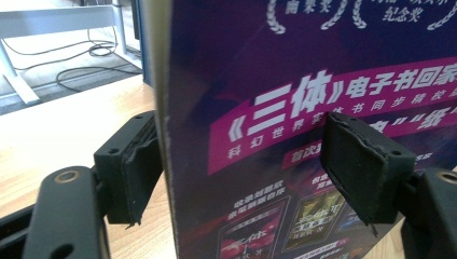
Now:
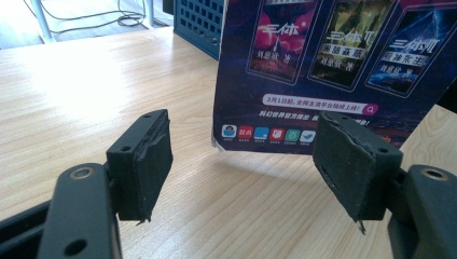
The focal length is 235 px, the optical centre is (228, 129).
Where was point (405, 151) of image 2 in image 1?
hidden
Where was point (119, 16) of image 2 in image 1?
[89, 46]
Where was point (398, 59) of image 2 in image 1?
hidden
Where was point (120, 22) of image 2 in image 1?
[91, 52]
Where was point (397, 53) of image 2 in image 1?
hidden
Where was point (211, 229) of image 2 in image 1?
out of view
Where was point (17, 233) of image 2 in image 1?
on the gripper
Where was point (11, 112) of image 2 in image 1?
out of view
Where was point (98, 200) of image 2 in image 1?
on the gripper
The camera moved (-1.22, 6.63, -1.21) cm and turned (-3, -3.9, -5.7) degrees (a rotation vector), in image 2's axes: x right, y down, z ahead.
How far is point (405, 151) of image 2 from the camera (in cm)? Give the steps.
In image 1: hidden, so can't triangulate
Depth: about 31.8 cm
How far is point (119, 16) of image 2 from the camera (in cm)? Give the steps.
In image 1: (89, 46)
Lens distortion: small
Without the rotation = (89, 46) rotated by (3, 3.9, 5.7) degrees = (116, 23)
Shift in y = 23 - 16 = 7 px, too small to triangulate
Depth: about 196.2 cm
